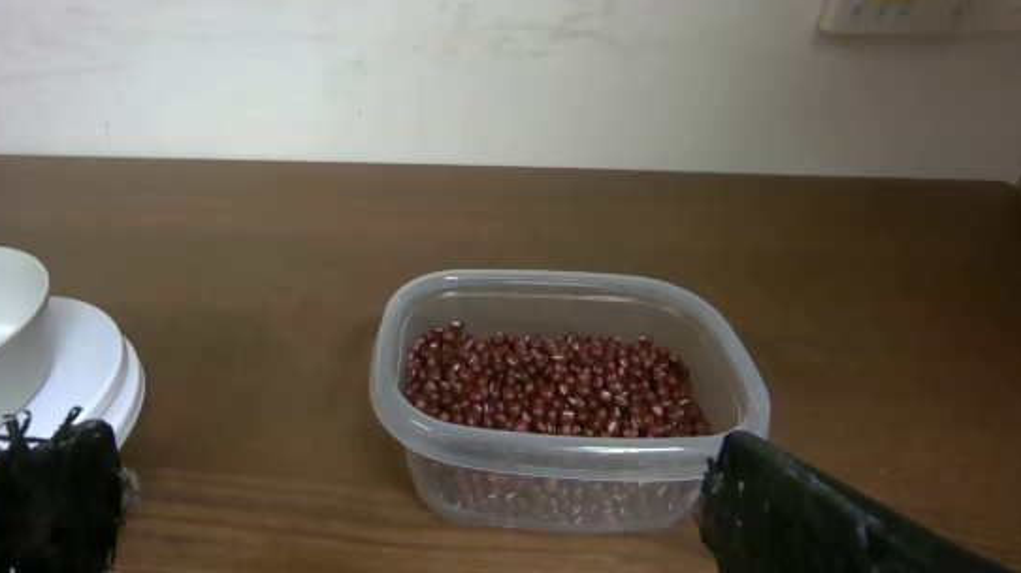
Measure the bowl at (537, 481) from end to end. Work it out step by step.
True span ~ 15.4 cm
Endpoints: (372, 401), (767, 401)
Span in the image = 767 - 372 = 395 px
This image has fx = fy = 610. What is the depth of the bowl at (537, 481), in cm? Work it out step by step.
Depth = focal length * true span / span in the image = 610 * 15.4 / 395 = 23.8 cm
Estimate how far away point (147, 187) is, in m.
0.571
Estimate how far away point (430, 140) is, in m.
0.609
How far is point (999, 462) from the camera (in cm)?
30.3
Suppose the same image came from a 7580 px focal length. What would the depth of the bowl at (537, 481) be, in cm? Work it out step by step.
Depth = focal length * true span / span in the image = 7580 * 15.4 / 395 = 295.5 cm
